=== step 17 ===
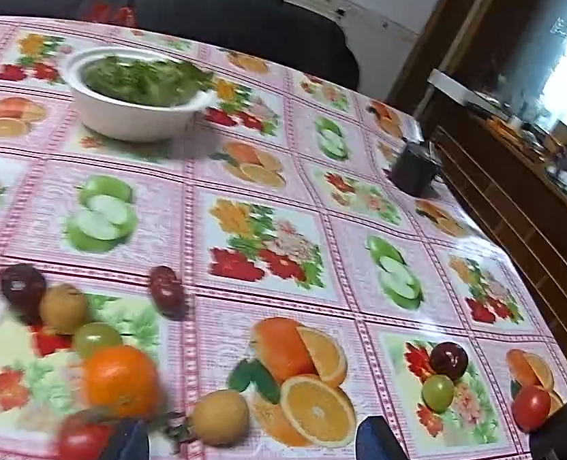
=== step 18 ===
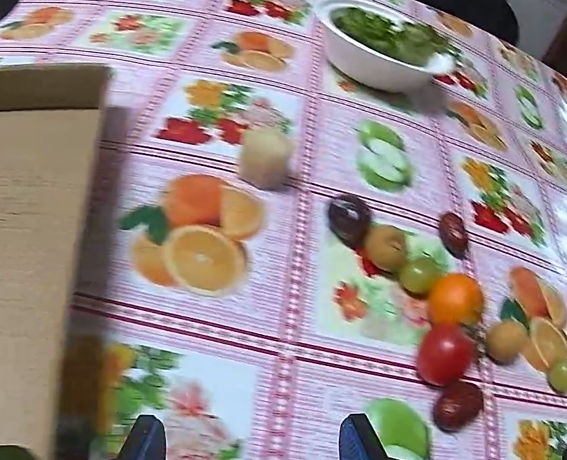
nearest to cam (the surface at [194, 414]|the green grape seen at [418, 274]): the surface at [194, 414]
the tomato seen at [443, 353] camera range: 0.190 metres
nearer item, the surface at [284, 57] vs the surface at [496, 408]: the surface at [496, 408]
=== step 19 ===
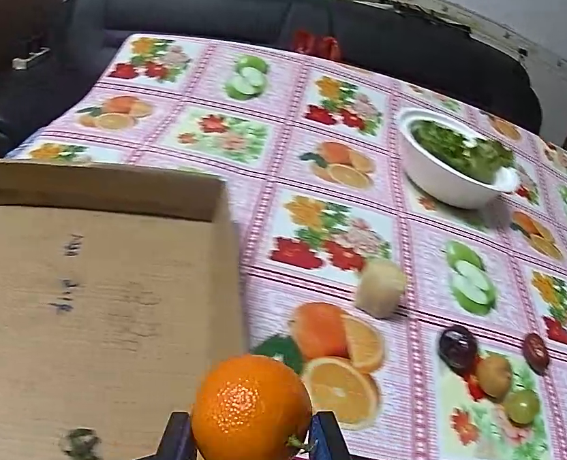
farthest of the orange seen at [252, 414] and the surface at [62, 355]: the surface at [62, 355]
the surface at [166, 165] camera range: 0.359 metres
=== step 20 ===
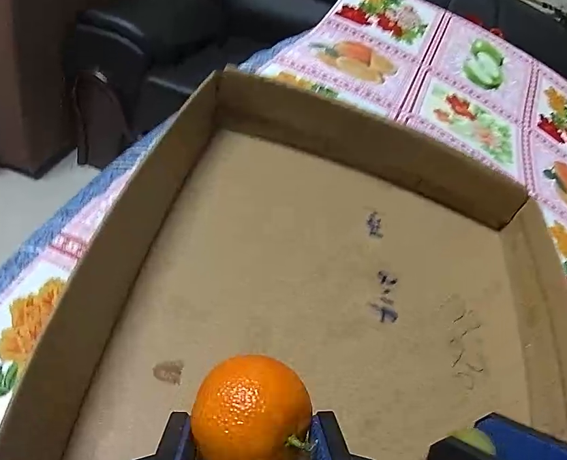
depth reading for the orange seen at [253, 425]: 0.097 metres
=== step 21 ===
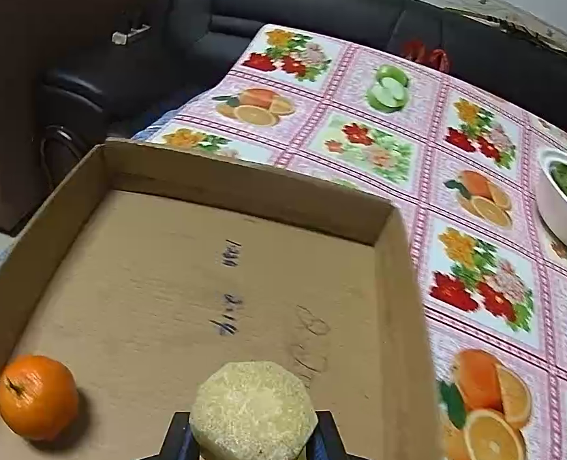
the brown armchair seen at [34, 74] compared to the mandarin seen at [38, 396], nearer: the mandarin
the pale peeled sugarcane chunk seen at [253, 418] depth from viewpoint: 0.095 metres
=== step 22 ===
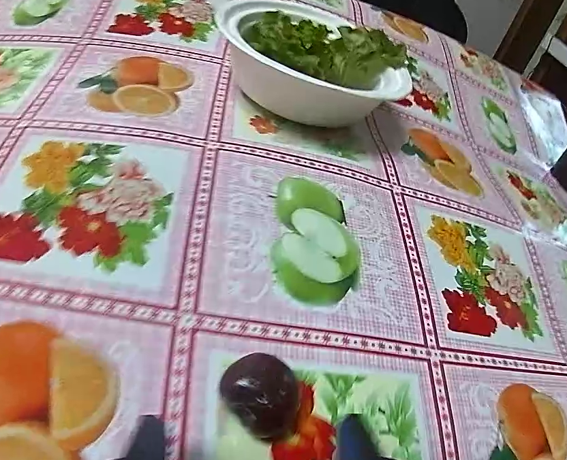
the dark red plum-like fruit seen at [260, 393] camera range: 0.135 metres
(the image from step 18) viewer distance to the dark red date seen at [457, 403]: 0.182 metres
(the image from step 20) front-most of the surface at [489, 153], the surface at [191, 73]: the surface at [489, 153]
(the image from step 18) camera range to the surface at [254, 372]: 0.186 metres
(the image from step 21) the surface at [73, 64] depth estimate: 1.126 metres
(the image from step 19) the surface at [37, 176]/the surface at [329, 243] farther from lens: the surface at [329, 243]
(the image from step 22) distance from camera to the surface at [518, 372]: 0.204 metres
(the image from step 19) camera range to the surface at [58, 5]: 1.384 metres
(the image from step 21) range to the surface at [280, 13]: 1.340 metres
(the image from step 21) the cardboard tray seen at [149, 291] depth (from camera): 0.218 metres
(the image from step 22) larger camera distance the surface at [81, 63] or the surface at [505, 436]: the surface at [81, 63]
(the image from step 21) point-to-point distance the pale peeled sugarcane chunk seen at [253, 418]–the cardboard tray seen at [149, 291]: 0.139 metres
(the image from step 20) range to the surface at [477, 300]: 0.200 metres
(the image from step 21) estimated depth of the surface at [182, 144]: 0.350 metres
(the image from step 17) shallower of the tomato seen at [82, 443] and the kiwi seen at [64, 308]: the tomato
